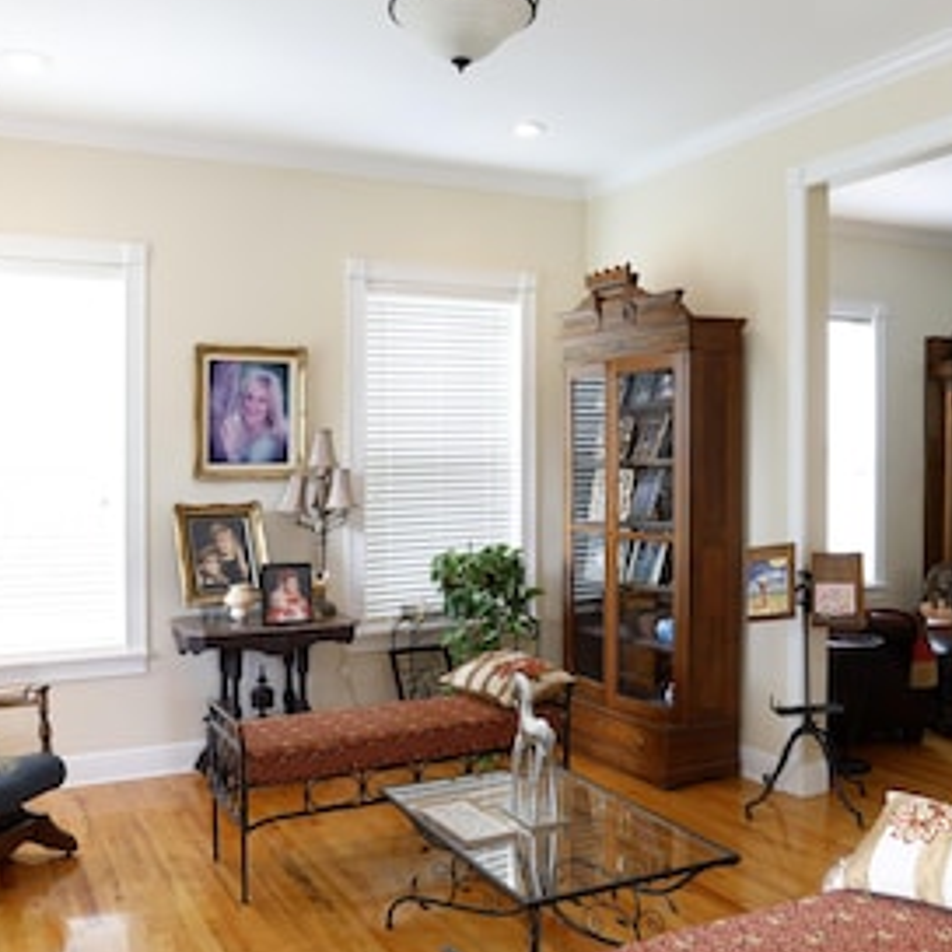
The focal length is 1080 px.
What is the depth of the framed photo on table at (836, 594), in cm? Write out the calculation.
Edge pixels: (836, 552), (836, 627)
Actual size ~ 31.2 cm
Size in the image = 627 - 552 = 75 px
Depth = focal length * actual size / size in the image = 1080 * 31.2 / 75 = 449.3 cm
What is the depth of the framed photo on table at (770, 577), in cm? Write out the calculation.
Edge pixels: (770, 544), (770, 620)
Actual size ~ 31.3 cm
Size in the image = 620 - 544 = 76 px
Depth = focal length * actual size / size in the image = 1080 * 31.3 / 76 = 444.8 cm
